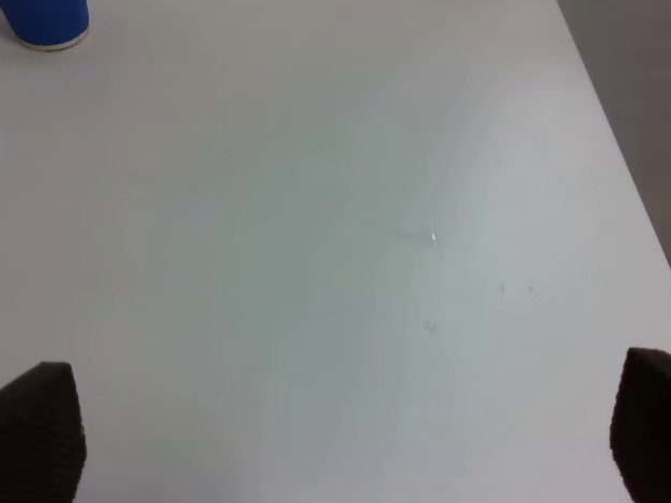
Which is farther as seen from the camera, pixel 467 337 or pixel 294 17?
pixel 294 17

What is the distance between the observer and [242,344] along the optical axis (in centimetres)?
36.4

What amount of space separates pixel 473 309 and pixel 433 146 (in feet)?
0.464

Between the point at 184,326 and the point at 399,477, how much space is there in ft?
0.474

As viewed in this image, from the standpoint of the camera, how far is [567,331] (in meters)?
0.382

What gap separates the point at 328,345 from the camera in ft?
1.203

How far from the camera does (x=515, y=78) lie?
0.528 m

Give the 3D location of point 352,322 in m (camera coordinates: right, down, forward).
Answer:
(0.010, 0.042, 0.377)

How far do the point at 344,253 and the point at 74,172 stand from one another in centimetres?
19.0

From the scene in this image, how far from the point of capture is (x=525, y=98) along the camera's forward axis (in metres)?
0.512

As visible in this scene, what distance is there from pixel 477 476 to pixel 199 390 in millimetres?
151

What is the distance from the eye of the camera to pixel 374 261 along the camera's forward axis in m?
0.405

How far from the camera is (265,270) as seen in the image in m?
0.395

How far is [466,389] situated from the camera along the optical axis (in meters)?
0.355

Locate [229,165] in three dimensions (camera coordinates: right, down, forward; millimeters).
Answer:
(-74, -60, 448)

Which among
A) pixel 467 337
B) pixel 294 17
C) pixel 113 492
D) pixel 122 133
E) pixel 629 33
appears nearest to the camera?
pixel 113 492

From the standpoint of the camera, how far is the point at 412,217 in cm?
42.9

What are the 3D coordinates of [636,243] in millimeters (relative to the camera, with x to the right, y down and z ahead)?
(197, -5, 427)

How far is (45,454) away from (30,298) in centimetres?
30.3

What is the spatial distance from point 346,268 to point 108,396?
0.154 m

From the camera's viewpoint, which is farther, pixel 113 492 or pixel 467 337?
pixel 467 337

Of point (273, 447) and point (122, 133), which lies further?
point (122, 133)

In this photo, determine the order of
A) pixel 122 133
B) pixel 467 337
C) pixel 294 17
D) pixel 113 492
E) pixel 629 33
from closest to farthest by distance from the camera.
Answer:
pixel 113 492 → pixel 467 337 → pixel 122 133 → pixel 294 17 → pixel 629 33
